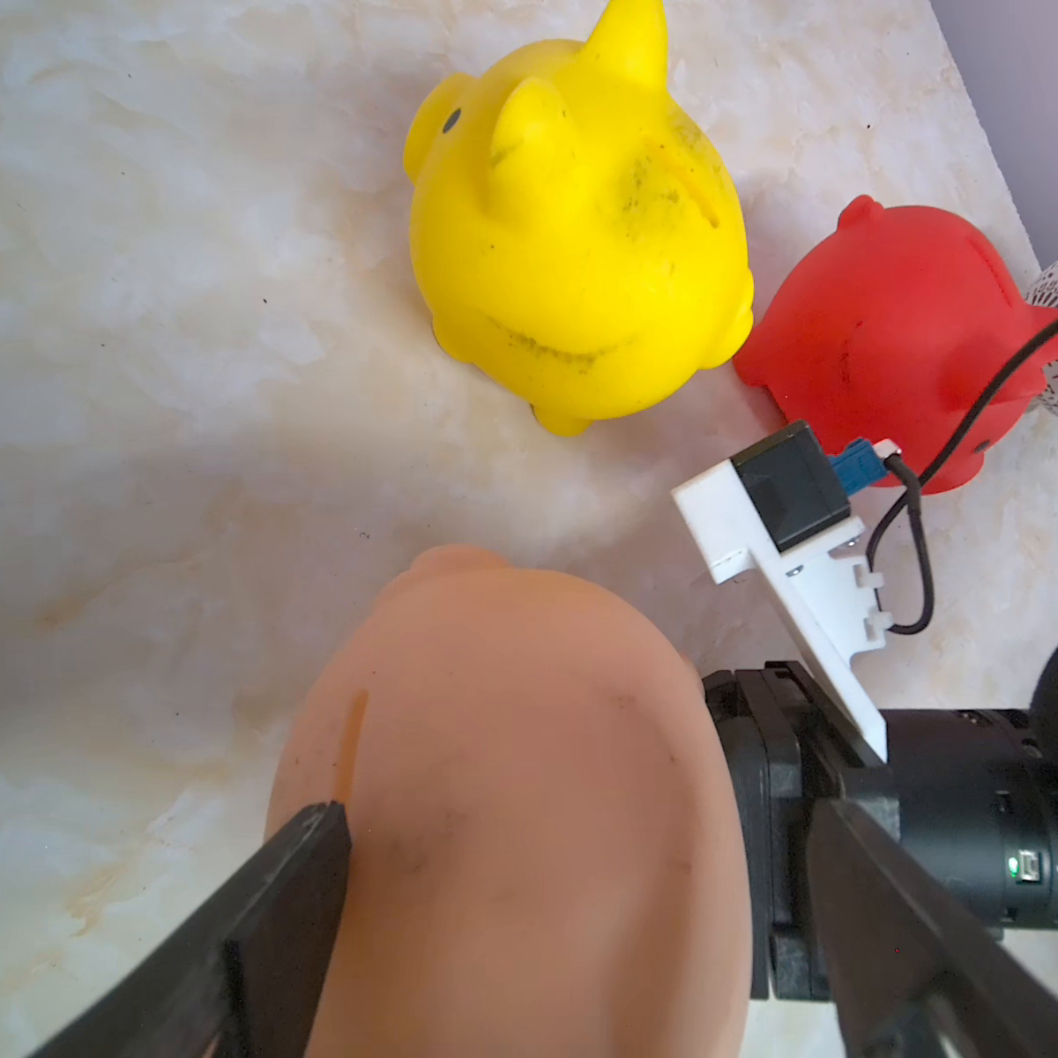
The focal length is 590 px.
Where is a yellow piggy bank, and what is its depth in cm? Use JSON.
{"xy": [578, 229], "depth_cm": 16.0}
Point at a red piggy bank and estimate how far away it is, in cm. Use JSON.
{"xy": [896, 321], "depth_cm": 23.2}
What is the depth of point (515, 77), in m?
0.163
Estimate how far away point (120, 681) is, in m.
0.170
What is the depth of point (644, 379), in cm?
19.0
